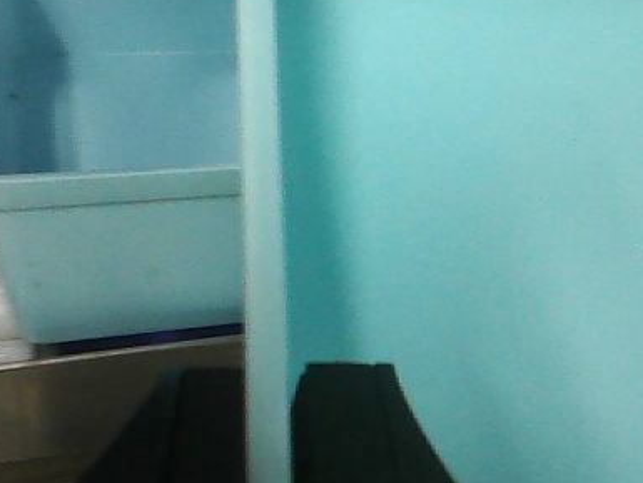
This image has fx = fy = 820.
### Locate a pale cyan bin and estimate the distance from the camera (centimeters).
(x=533, y=236), 19 centimeters

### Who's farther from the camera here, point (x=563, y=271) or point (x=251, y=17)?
Point (x=563, y=271)

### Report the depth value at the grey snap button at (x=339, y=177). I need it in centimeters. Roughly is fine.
I can't find the grey snap button in this picture.

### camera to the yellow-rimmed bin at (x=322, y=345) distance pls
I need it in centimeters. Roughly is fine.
This image doesn't seem to have a yellow-rimmed bin in it.

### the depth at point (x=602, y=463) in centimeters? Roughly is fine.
18 centimeters

